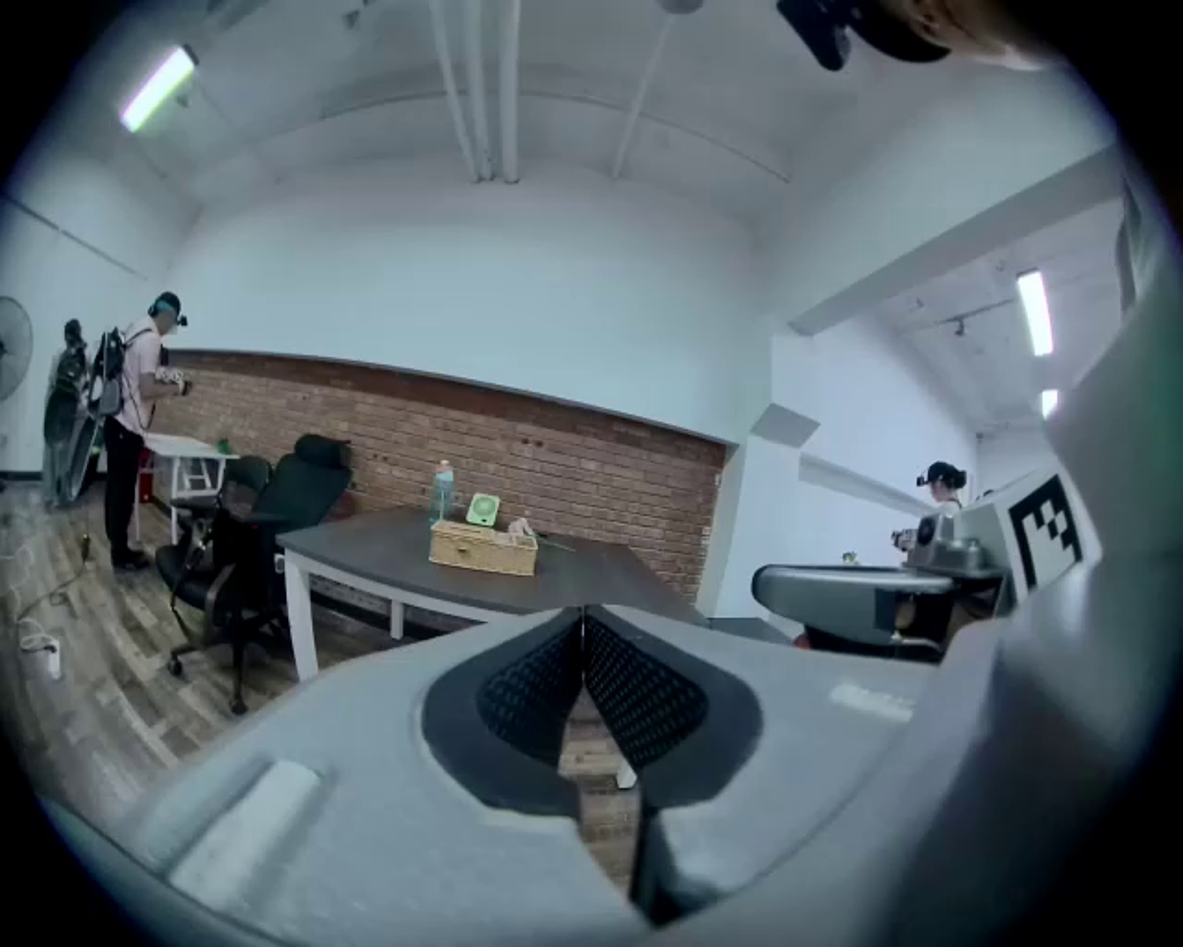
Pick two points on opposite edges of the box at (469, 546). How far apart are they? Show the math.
Actual size ≈ 30.4 cm
Edges: (431, 540), (535, 557)
Apparent size = √((535 - 431)² + (557 - 540)²) = 105 px
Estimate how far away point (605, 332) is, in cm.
134.6
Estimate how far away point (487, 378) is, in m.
1.26
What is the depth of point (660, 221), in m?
1.42
